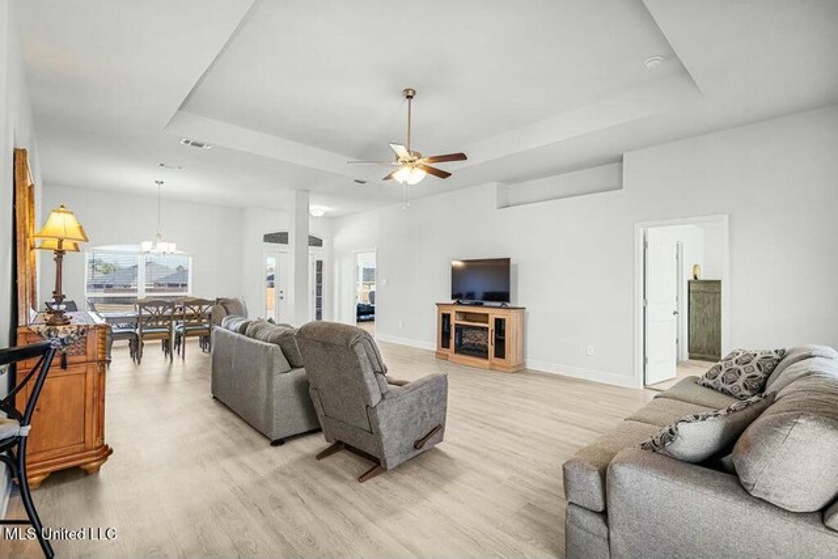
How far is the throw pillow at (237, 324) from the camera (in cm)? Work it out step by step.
Opposite edges: (222, 320), (247, 326)
True size ≈ 25.1 cm
Size in the image = sqrt((247 - 222)^2 + (326 - 320)^2) = 26 px
Focal length ≈ 400 px
Distance = focal length * true size / size in the image = 400 * 25.1 / 26 = 386.2 cm
